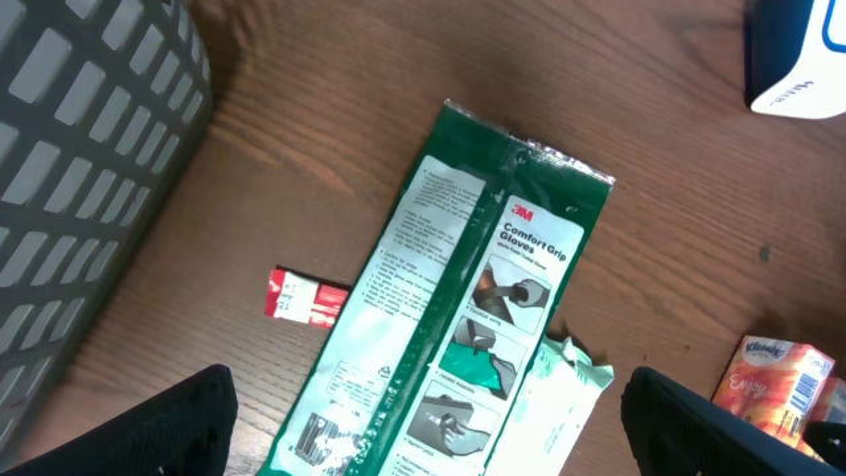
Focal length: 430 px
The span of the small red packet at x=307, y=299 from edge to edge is 32 millimetres.
